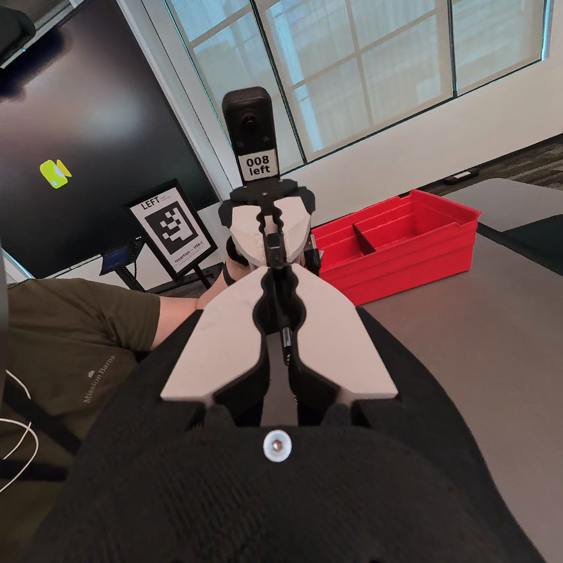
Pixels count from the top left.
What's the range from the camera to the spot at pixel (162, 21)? Seen from the camera, the spot at pixel (162, 21) lies at a depth of 212.9 centimeters.
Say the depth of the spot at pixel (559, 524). From where the picture was taken, the spot at pixel (559, 524) is about 16.9 centimeters away.
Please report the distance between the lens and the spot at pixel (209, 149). Looking through the camera, the spot at pixel (209, 149) is about 255.0 centimeters away.
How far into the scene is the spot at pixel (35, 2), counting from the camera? The spot at pixel (35, 2) lies at roughly 197.8 centimeters from the camera.
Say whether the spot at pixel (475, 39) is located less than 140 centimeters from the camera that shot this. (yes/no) no
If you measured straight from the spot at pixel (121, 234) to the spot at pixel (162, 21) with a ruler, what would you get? Measured in 3D, the distance from the spot at pixel (121, 234) to the spot at pixel (162, 21) is 210.2 centimeters.
